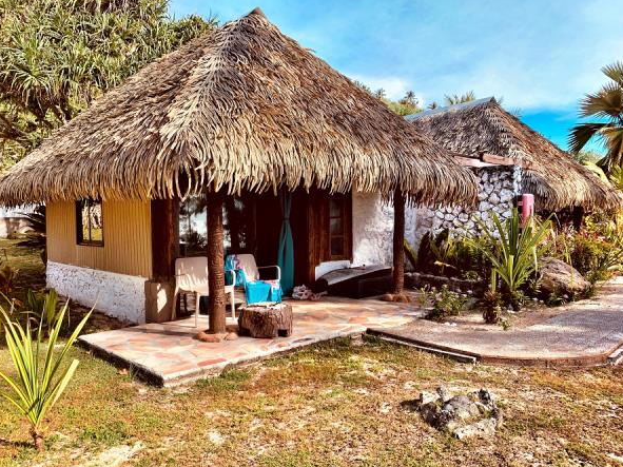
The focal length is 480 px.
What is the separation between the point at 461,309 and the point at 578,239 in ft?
12.4

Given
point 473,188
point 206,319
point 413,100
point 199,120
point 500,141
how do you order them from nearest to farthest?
1. point 199,120
2. point 206,319
3. point 473,188
4. point 500,141
5. point 413,100

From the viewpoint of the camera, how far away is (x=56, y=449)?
2860mm

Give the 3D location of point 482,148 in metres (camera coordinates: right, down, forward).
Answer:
(3.60, -1.80, 10.04)

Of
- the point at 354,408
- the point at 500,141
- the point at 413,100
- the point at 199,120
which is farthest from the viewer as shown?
the point at 413,100

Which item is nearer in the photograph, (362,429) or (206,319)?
(362,429)

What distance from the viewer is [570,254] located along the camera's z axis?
28.8 ft

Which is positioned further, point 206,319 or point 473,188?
point 473,188

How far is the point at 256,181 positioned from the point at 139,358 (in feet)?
6.38

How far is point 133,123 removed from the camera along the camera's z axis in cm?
511

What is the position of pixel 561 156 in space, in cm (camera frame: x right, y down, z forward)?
(588, -181, 1120)

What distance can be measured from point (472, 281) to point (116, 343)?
5455 millimetres

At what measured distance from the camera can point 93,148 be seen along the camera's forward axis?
5404 mm

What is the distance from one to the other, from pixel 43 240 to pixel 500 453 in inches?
423

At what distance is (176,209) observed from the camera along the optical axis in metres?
6.08

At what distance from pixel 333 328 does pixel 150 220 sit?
263 cm

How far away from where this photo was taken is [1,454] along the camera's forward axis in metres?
2.79

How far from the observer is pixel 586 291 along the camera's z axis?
24.2 ft

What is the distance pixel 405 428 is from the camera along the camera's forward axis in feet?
10.2

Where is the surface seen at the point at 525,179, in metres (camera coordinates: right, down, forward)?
(4.16, -1.04, 9.24)

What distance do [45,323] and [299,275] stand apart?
3.71 meters

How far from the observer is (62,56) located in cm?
944

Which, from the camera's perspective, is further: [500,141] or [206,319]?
[500,141]
